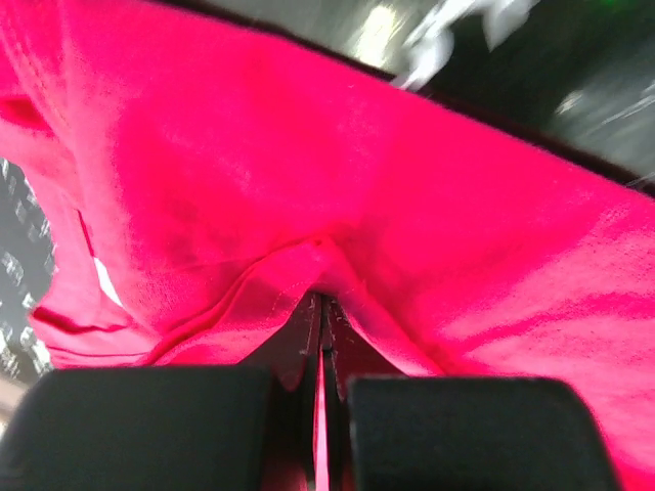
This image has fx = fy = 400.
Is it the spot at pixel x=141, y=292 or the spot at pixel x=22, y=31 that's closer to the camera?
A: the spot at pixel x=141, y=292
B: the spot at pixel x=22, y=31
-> B
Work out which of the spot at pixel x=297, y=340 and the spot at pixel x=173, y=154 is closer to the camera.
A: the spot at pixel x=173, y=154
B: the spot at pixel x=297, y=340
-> B
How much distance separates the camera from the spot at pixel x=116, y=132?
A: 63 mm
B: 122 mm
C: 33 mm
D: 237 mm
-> B
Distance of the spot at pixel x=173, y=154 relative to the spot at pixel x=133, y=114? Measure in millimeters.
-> 16 mm.
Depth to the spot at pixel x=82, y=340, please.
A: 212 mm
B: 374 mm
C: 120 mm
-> A
